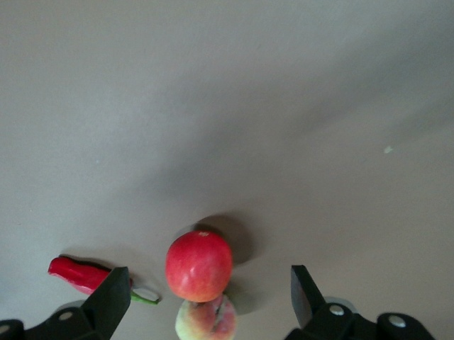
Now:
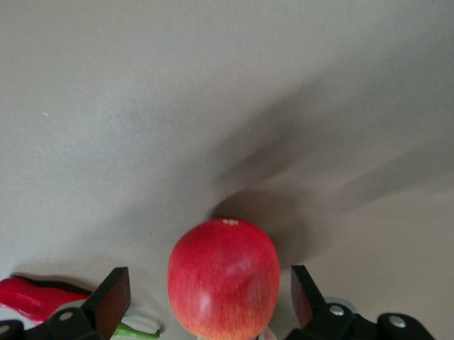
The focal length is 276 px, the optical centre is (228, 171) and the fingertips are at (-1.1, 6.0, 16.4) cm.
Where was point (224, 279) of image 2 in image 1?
[196, 266]
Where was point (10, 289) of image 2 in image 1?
[61, 264]
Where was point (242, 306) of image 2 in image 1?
[205, 281]
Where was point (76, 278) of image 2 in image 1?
[105, 260]
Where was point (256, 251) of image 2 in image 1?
[216, 252]
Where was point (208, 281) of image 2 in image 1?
[187, 267]
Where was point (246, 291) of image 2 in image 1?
[207, 273]
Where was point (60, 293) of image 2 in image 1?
[94, 270]
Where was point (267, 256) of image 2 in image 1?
[223, 255]
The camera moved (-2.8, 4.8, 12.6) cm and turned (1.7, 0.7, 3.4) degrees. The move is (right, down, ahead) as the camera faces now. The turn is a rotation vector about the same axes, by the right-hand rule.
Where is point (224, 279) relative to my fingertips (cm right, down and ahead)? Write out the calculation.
In image 1: (196, 266)
Lens distortion: small
Corrected for the turn = (196, 266) rotated by (-1.7, -0.7, -3.4) degrees = (198, 277)
Disparity in x = 198 - 224 = -26 px
Pixels from centre = 198 - 228 = -30 px
Depth = (focal length × move right - pixels from centre × move ahead) / disparity = (276 × (-2.8) - (-30) × 12.6) / (-26) = (-772.8 - (-378)) / (-26) = -394.8 / (-26) = 15.2 cm
Right of the camera = (x - centre x) × depth / focal length = (224 - 228) × 15.2 / 276 = -0.2 cm
Down from the camera = (y - centre y) × depth / focal length = (279 - 171) × 15.2 / 276 = 5.9 cm
Offset = (right, down, depth) - fingertips = (-0.2, 5.9, 15.2) - (-1.1, 6.0, 16.4) = (0.9, -0.1, -1.2) cm
Would closing now pinch that exact spot? yes
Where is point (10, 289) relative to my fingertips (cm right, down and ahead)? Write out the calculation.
In image 1: (61, 264)
Lens distortion: small
Corrected for the turn = (61, 264) rotated by (-1.7, -0.7, -3.4) degrees = (61, 284)
Disparity in x = 61 - 10 = 51 px
Pixels from centre = 61 - 228 = -167 px
Depth = (focal length × move right - pixels from centre × move ahead) / disparity = (276 × (-2.8) - (-167) × 12.6) / 51 = (-772.8 - (-2104.2)) / 51 = 1331.4 / 51 = 26.1 cm
Right of the camera ≈ -20.9 cm
Down from the camera ≈ 11.4 cm
Offset = (right, down, depth) - fingertips = (-20.9, 11.4, 26.1) - (-1.1, 6.0, 16.4) = (-19.8, 5.4, 9.7) cm
Would closing now pinch that exact spot? no
